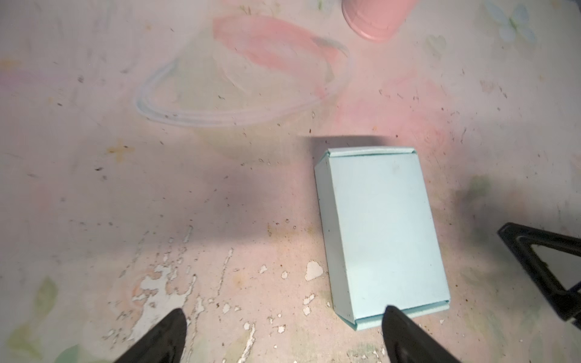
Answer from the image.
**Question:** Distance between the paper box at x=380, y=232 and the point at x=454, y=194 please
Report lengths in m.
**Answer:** about 0.164 m

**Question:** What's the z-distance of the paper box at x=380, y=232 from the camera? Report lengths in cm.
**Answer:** about 19.7 cm

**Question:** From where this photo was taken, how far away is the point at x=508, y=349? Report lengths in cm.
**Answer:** about 24.7 cm

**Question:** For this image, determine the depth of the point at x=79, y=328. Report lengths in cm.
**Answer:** about 17.7 cm

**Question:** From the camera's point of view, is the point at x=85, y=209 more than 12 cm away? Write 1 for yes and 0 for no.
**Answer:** 1

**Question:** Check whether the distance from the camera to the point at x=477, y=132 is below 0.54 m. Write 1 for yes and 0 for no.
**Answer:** 1

